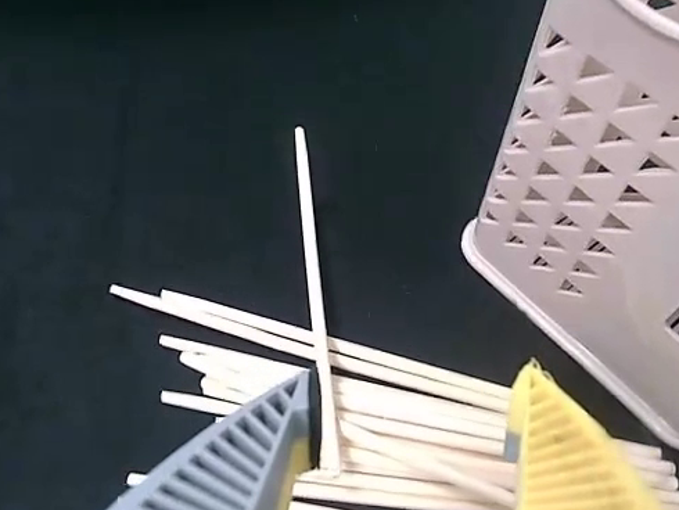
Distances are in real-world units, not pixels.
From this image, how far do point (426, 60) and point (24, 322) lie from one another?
250mm

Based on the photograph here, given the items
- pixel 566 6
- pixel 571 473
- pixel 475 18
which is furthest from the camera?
pixel 475 18

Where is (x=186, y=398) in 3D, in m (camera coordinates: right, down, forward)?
(-0.064, 0.060, 0.262)

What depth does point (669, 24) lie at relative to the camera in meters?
0.166

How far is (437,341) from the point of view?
27.9cm

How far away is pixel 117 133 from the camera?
1.084ft

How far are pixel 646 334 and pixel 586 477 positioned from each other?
6.58 inches

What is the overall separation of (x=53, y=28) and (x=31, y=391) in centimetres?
21.6

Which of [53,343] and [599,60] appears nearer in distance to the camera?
[599,60]

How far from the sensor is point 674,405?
251mm

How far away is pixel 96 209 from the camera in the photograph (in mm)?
307

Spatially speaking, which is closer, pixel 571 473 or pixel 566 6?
pixel 571 473

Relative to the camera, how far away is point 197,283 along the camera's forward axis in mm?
290

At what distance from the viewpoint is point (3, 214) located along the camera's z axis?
0.304 metres

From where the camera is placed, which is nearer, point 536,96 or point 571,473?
point 571,473

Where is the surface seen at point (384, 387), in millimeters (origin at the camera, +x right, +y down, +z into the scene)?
(19, 56, 264)

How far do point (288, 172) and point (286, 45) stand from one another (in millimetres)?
90

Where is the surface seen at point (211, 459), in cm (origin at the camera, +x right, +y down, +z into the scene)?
(-2.0, 3.2, 9.8)

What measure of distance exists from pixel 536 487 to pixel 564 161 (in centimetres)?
15.3

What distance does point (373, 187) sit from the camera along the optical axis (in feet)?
1.051

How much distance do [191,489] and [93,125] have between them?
282 mm

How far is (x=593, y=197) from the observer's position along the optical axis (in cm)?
22.2

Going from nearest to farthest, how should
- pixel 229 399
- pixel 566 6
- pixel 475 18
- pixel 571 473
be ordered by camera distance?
pixel 571 473
pixel 566 6
pixel 229 399
pixel 475 18
